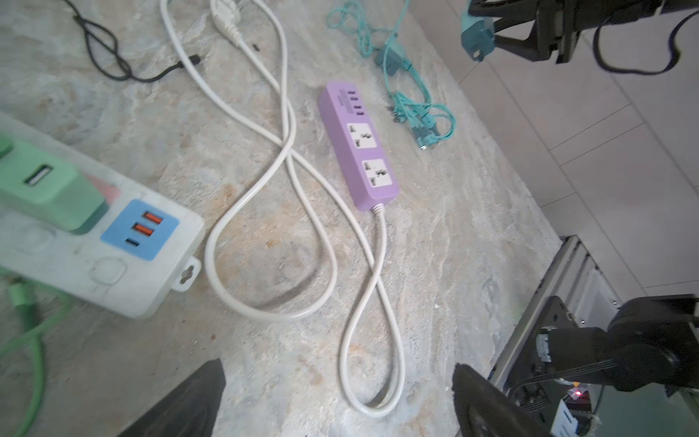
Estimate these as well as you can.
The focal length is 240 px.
Prompt: The green adapter located at (48, 189) doesn't move. Which direction in the frame, up or down, does the white strip located at (113, 264) have to travel to reach it?
A) down
B) up
Response: B) up

Prompt: gripper needs to line up with the white strip located at (113, 264). which way should it move sideways, left or right?
A) right
B) left
Response: B) left

Prompt: Looking at this wrist camera image, in which direction, left or right, would the green adapter located at (48, 189) have to be shifted to sit in line with the gripper?
A) right
B) left
Response: A) right

